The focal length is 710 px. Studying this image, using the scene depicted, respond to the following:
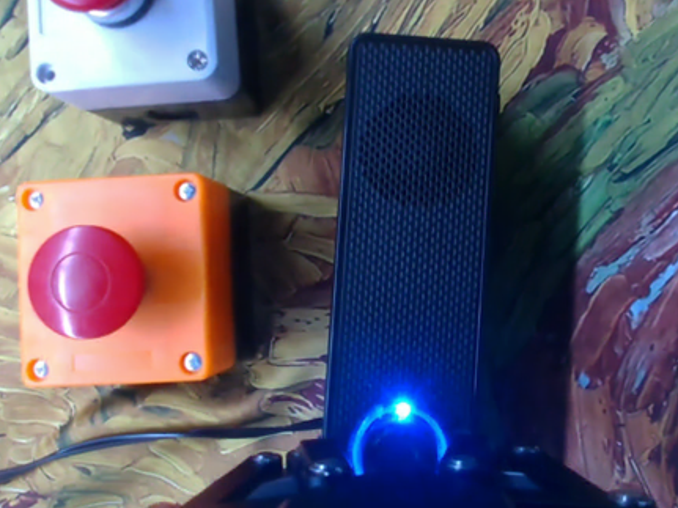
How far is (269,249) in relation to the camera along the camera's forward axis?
0.325 meters

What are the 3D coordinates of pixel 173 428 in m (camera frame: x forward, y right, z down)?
(0.328, -0.073, 0.078)

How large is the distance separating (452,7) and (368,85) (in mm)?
82

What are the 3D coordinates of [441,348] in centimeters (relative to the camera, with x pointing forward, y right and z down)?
(26.1, 3.8, 3.5)

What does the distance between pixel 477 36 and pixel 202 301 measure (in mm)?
168

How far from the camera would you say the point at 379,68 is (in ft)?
0.869

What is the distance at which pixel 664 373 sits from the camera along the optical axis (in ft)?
0.978

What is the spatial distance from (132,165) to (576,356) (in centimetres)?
21.9

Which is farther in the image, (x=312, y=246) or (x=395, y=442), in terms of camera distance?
(x=312, y=246)

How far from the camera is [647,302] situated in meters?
0.300

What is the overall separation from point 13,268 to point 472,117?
22.4cm

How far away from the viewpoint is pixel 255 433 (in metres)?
0.322

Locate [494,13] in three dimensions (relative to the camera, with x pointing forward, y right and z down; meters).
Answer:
(0.315, 0.070, -0.109)

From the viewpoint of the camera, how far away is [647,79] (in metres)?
0.303

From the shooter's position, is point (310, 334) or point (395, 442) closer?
point (395, 442)

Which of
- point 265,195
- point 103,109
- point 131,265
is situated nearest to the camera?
point 131,265

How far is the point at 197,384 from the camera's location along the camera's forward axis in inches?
12.85

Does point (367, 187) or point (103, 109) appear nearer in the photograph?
point (367, 187)

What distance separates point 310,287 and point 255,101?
0.287 feet

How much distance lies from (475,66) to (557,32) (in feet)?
0.242

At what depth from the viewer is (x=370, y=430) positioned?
0.261m

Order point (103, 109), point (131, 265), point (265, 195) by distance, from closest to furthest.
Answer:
1. point (131, 265)
2. point (103, 109)
3. point (265, 195)

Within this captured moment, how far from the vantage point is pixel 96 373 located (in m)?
0.273
